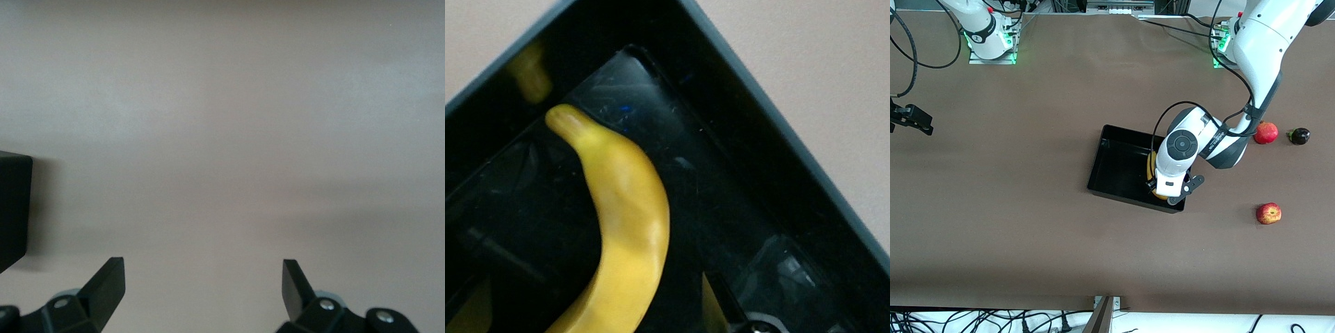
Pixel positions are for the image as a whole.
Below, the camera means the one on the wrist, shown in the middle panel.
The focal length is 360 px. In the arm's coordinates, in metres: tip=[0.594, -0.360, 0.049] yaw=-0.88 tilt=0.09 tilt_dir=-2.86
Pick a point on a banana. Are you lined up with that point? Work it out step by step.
Banana: pixel (628, 216)
Where the gripper would land: (603, 256)
Gap right in the picture ≈ 0.014 m
Gap up in the picture ≈ 0.021 m
Picture right, in the arm's axes = (cos(yaw), sin(yaw)) = (cos(-0.88), sin(-0.88)) = (0.637, -0.771)
Picture up, in the arm's axes = (-sin(yaw), cos(yaw)) = (0.771, 0.637)
Move = gap right * picture right + gap up * picture up = 0.014 * (0.637, -0.771) + 0.021 * (0.771, 0.637) = (0.025, 0.003) m
Goal = tip + move = (0.594, -0.360) + (0.025, 0.003) = (0.619, -0.357) m
Length of the move = sqrt(0.025^2 + 0.003^2) = 0.025 m
Lined up (within 0.02 m)? 0.025 >= 0.02, so no
